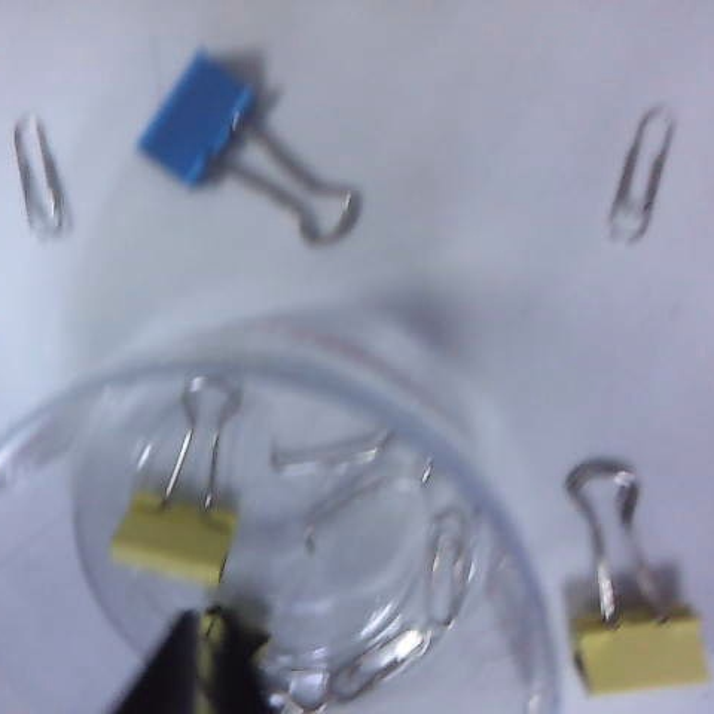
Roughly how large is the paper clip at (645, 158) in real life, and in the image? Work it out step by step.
True size: about 2.8 cm
Edges: (623, 240), (660, 107)
Apparent size = sqrt((660 - 623)^2 + (240 - 107)^2) = 138 px
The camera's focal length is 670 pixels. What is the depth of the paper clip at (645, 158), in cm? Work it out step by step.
Distance = focal length * true size / apparent size = 670 * 2.8 / 138 = 13.6 cm
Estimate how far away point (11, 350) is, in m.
0.166
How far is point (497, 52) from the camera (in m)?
0.146
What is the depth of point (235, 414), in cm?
16.1
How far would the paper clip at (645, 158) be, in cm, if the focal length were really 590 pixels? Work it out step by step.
Distance = focal length * true size / apparent size = 590 * 2.8 / 138 = 12.0 cm
